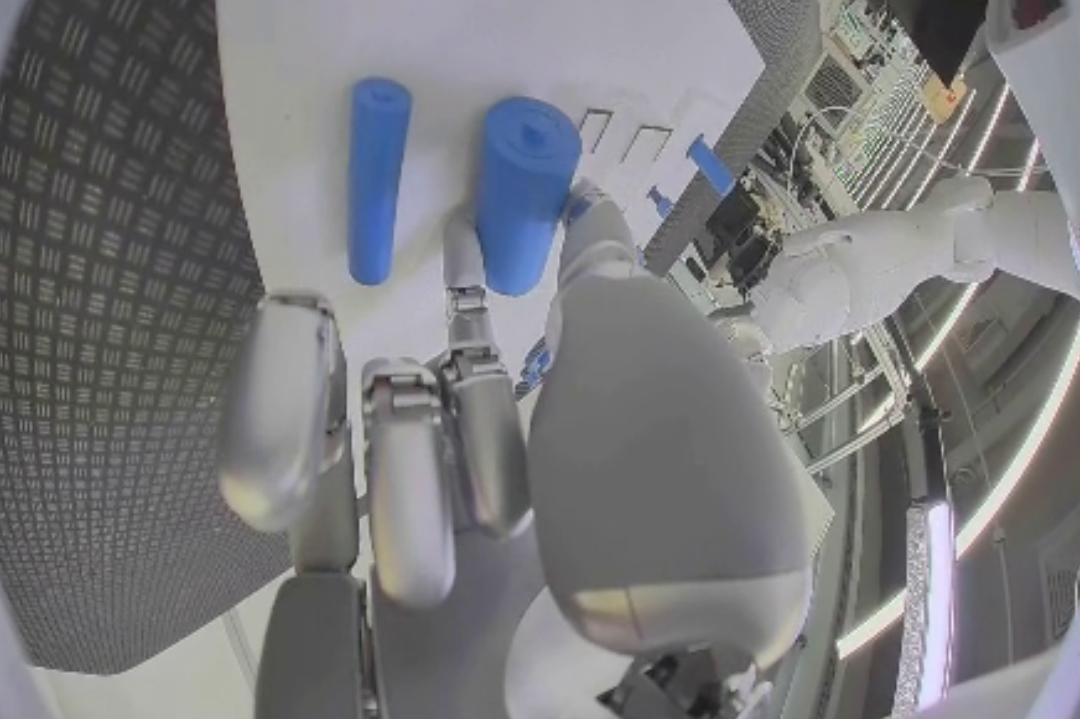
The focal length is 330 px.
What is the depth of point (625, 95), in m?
0.15
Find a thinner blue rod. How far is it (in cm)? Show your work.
Position in the image: (377, 177)
Endpoints: (366, 284), (383, 81)
Size in the image = √((383 − 366)² + (284 − 81)²) = 204 px
Actual size ≈ 4.8 cm
Distance from the camera = focal length × actual size ÷ size in the image = 330 × 4.8 ÷ 204 = 7.8 cm
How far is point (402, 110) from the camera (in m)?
0.07
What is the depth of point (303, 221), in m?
0.08
